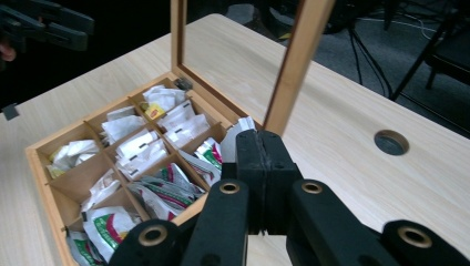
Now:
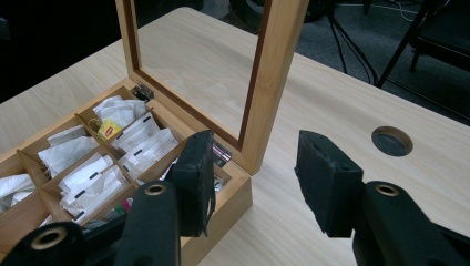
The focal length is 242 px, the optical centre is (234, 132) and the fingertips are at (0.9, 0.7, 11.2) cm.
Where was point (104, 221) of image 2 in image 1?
[152, 176]
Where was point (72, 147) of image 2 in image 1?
[125, 123]
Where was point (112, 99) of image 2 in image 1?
[158, 87]
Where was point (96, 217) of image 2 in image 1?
[147, 174]
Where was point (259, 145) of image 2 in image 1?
[278, 131]
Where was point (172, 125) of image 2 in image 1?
[207, 111]
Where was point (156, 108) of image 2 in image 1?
[194, 97]
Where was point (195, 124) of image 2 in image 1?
[227, 112]
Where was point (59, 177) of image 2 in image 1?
[116, 145]
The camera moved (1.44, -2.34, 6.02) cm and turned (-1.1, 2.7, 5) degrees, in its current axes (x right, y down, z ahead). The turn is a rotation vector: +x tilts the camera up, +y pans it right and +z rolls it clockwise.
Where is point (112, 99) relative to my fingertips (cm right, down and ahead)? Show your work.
Same point in image 1: (158, 87)
Lens distortion: small
Corrected for the turn = (158, 87) rotated by (1.1, -2.7, -5) degrees = (141, 89)
Disparity in x = 141 − 112 = 29 px
Pixels from centre = 141 − 234 = -93 px
Depth = (focal length × move right − pixels from centre × move ahead) / disparity = (242 × 1.44 − (-93) × 6.02) / 29 = (348.48 − (-559.86)) / 29 = 908.34 / 29 = 31.3 cm
Right of the camera ≈ -15.9 cm
Down from the camera ≈ -4.4 cm
From the fingertips = (right, down, depth) − fingertips = (-15.9, -4.4, 31.3) − (0.9, 0.7, 11.2) = (-16.8, -5.1, 20.1) cm
Between the fingers? no
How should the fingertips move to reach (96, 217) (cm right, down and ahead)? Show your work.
Same point in image 1: (147, 174)
Lens distortion: small
Corrected for the turn = (147, 174) rotated by (1.1, -2.7, -5) degrees = (138, 178)
Disparity in x = 138 − 96 = 42 px
Pixels from centre = 138 − 234 = -96 px
Depth = (focal length × move right − pixels from centre × move ahead) / disparity = (242 × 1.44 − (-96) × 6.02) / 42 = (348.48 − (-577.92)) / 42 = 926.4 / 42 = 22.1 cm
Right of the camera = (x − centre x) × depth / focal length = (96 − 234) × 22.1 / 242 = -12.6 cm
Down from the camera = (y − centre y) × depth / focal length = (217 − 132) × 22.1 / 242 = 7.8 cm
From the fingertips = (right, down, depth) − fingertips = (-12.6, 7.8, 22.1) − (0.9, 0.7, 11.2) = (-13.5, 7.1, 10.9) cm
Between the fingers? no
